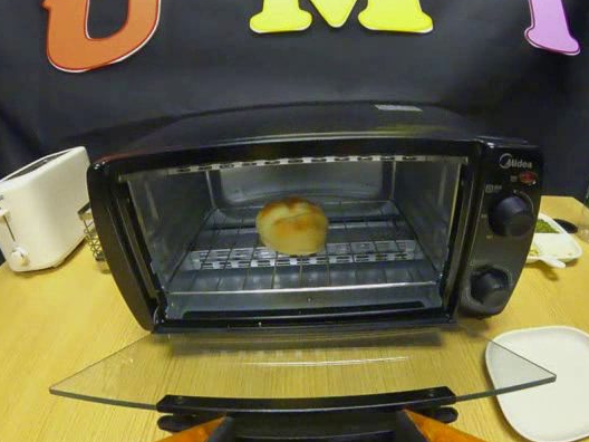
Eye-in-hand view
### A curtain drawn sideways across the camera's view hides the white toaster sooner than the round bun. Was it drawn from the left or right?
left

### Moving the white toaster which way, right or left, would make it more off-centre in the picture?
left

